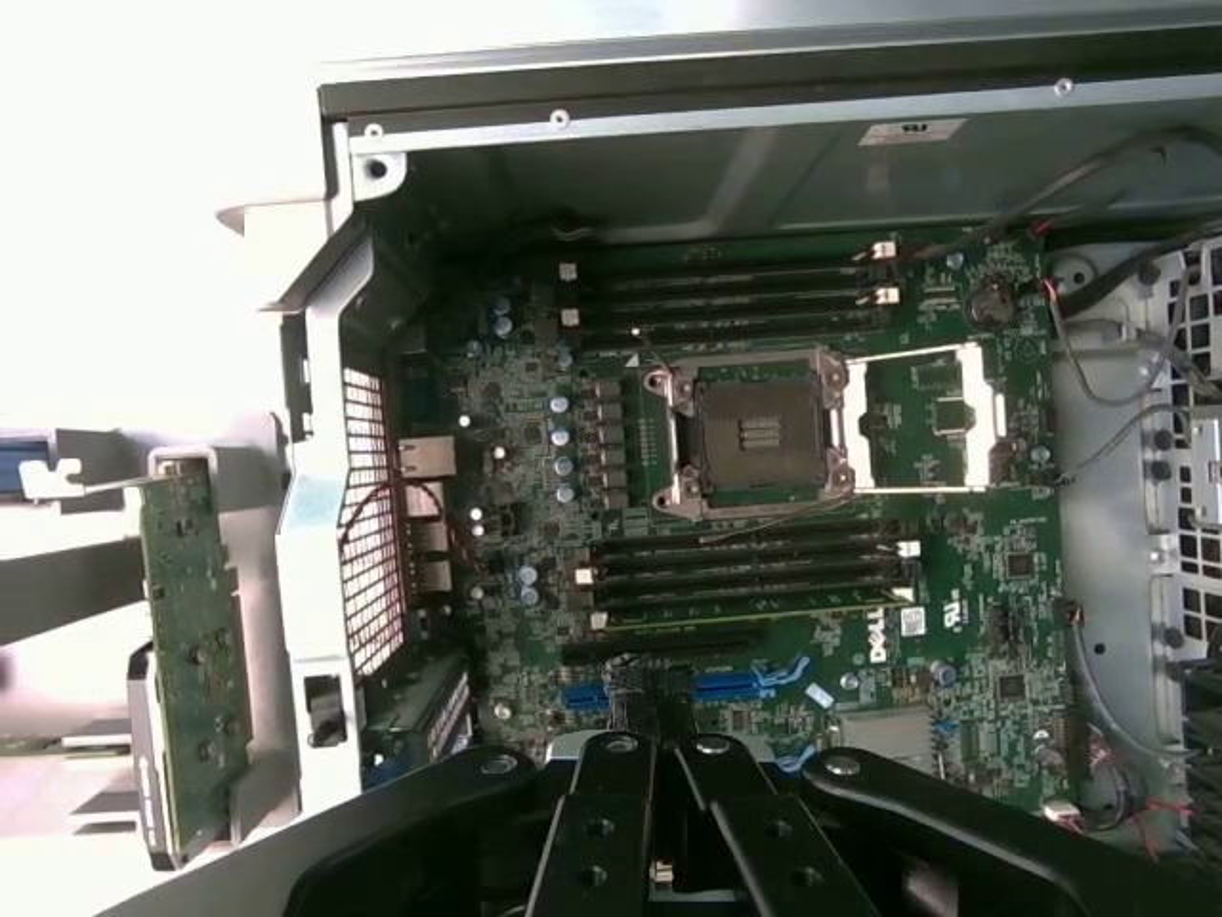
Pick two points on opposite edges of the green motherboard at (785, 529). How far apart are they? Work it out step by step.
Actual size: about 28.4 cm
Edge pixels: (460, 546), (1057, 515)
Size in pixels = sqrt((1057 - 460)^2 + (546 - 515)^2) = 598 px
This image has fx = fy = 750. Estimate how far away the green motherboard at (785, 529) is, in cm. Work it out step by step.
Distance = focal length * actual size / size in pixels = 750 * 28.4 / 598 = 35.6 cm
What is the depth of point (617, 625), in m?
0.336
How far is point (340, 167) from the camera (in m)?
0.200
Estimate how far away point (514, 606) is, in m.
0.353
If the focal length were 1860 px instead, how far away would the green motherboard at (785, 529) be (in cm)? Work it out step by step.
Distance = focal length * actual size / size in pixels = 1860 * 28.4 / 598 = 88.3 cm
